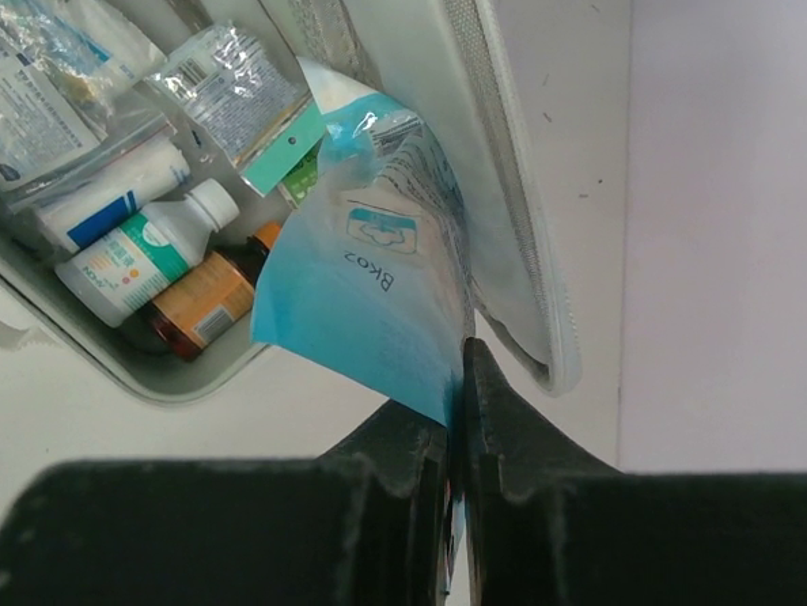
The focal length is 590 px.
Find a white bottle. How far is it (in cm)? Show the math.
Location: (148, 252)
Edges: (81, 301), (224, 190)
Apparent size = sqrt((224 - 81)^2 + (301 - 190)^2) = 181 px
Physical size ≈ 9.7 cm
Depth = focal length * physical size / apparent size = 590 * 9.7 / 181 = 31.6 cm
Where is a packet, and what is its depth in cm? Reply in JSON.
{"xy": [360, 294], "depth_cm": 10.5}
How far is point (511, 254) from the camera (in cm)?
17.8
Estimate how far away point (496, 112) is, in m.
0.149
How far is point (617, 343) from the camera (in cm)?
70.1
